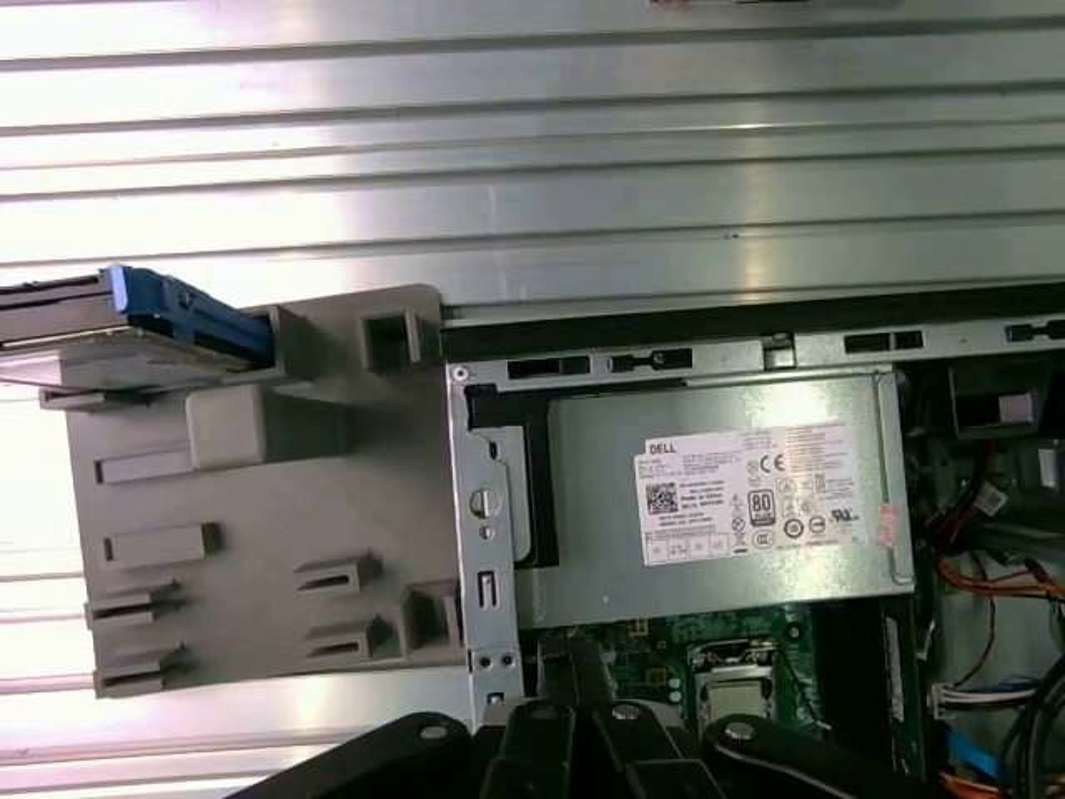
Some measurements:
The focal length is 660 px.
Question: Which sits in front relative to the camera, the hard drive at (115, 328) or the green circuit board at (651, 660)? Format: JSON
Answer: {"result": "hard drive"}

